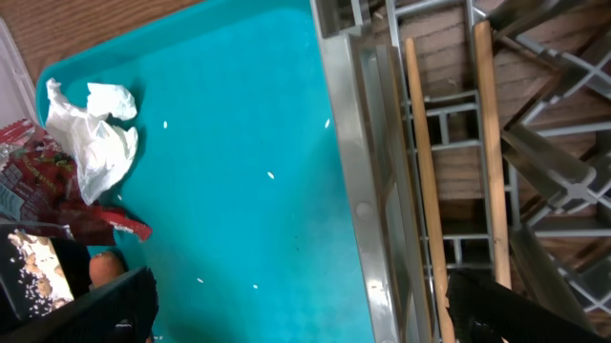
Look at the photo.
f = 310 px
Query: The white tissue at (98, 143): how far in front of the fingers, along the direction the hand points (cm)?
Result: 15.6 cm
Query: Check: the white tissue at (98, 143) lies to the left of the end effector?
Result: yes
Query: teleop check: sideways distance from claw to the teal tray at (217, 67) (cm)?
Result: 6.1 cm to the left
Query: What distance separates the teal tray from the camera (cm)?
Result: 21.7 cm
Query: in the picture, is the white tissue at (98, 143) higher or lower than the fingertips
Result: higher
